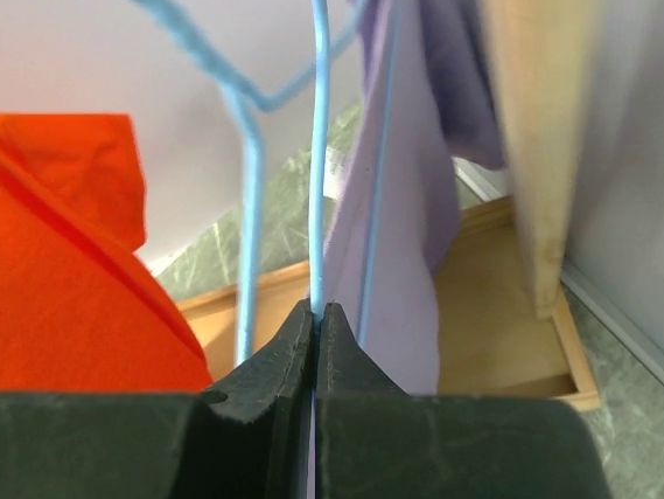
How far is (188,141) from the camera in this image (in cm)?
62.3

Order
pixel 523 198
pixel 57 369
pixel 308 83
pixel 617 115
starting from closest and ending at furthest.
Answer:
pixel 523 198 < pixel 617 115 < pixel 57 369 < pixel 308 83

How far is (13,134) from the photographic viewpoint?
367 mm

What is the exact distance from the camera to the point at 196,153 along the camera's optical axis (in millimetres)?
643

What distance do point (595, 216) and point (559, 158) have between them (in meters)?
0.281

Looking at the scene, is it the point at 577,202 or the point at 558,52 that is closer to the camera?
the point at 558,52

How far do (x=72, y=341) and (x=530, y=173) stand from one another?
410mm

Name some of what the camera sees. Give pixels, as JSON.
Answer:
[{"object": "lilac shirt", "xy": [403, 210]}, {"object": "hanger", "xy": [319, 187]}]

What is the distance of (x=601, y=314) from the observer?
0.494 m

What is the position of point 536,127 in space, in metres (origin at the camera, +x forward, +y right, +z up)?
(0.144, 0.064, 0.038)

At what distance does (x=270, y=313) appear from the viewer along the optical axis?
25.37 inches

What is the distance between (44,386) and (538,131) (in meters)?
0.433

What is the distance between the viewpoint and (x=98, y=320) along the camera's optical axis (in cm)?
43.6

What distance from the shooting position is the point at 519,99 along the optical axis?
13.7 centimetres

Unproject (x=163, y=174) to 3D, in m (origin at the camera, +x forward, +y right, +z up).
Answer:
(0.645, -0.236, 0.105)

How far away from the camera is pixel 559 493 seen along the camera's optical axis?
29mm

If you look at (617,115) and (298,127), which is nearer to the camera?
(617,115)

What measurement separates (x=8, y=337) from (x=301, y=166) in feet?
1.484
